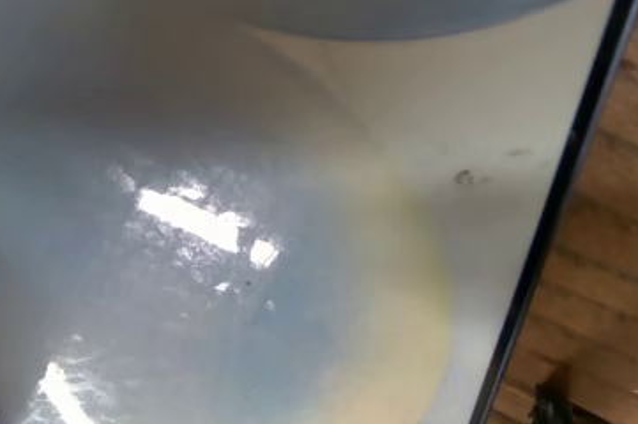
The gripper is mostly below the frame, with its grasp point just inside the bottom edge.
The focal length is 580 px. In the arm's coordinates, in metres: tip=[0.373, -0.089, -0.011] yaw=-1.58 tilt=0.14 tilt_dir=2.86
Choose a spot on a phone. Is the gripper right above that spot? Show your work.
Phone: pixel (223, 112)
Spot straight below the gripper: (257, 423)
Gap right in the image ≈ -0.005 m
Gap up in the image ≈ 0.055 m
Image right, in the arm's axes = (cos(yaw), sin(yaw)) = (cos(-1.58), sin(-1.58)) = (-0.009, -1.000)
Image up, in the arm's axes = (-sin(yaw), cos(yaw)) = (1.000, -0.009)
Move = gap right × image right + gap up × image up = -0.005 × (-0.009, -1.000) + 0.055 × (1.000, -0.009) = (0.055, 0.005) m
Target = tip + move = (0.373, -0.089) + (0.055, 0.005) = (0.428, -0.084) m
Distance to move = √(0.055² + 0.005²) = 0.055 m
Lined up (within 0.02 m)? 0.055 ≥ 0.02, so no
